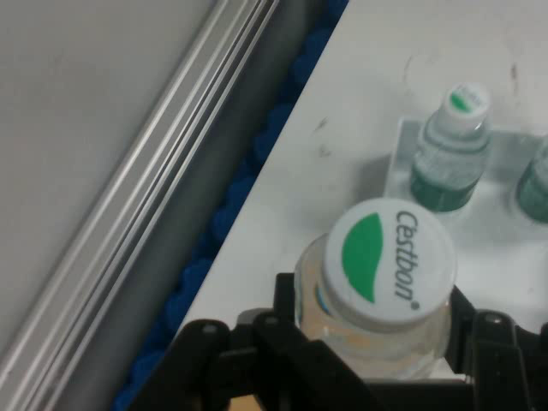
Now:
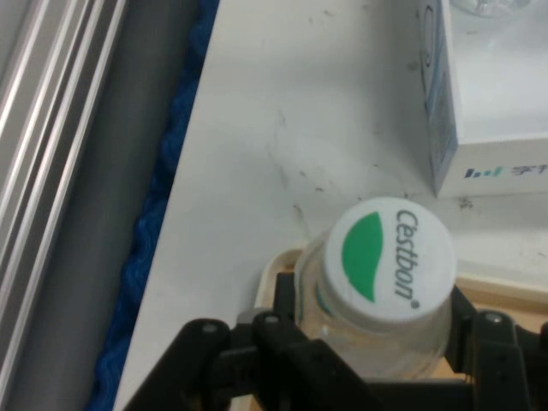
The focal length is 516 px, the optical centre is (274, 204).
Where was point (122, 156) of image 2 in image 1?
[185, 217]
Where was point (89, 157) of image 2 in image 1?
[164, 218]
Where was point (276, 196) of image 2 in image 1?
[270, 296]
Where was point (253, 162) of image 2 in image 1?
[262, 270]
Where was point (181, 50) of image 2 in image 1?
[248, 142]
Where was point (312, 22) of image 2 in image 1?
[323, 187]
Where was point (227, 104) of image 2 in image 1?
[256, 227]
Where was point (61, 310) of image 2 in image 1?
[119, 319]
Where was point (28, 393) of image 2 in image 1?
[85, 371]
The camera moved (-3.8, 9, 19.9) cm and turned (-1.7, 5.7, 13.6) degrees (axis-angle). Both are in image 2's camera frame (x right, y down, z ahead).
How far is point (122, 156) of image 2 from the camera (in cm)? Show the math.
Match in image 1: (185, 217)
Lens distortion: small
Without the rotation = (185, 217) rotated by (1.7, -5.7, -13.6) degrees = (136, 229)
Disparity in y = 229 − 156 = 73 px
Pixels from centre = 229 − 204 = 25 px
Depth = (focal length × move down − pixels from centre × move ahead) ÷ disparity = (516 × 9 − 25 × 19.9) ÷ 73 = (4644 − 497.5) ÷ 73 = 4146.5 ÷ 73 = 56.8 cm
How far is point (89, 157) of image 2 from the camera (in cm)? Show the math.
Match in image 1: (164, 218)
Lens distortion: small
Without the rotation = (164, 218) rotated by (1.7, -5.7, -13.6) degrees = (114, 235)
Disparity in y = 235 − 157 = 78 px
Pixels from centre = 235 − 204 = 31 px
Depth = (focal length × move down − pixels from centre × move ahead) ÷ disparity = (516 × 9 − 31 × 19.9) ÷ 78 = (4644 − 616.9) ÷ 78 = 4027.1 ÷ 78 = 51.6 cm
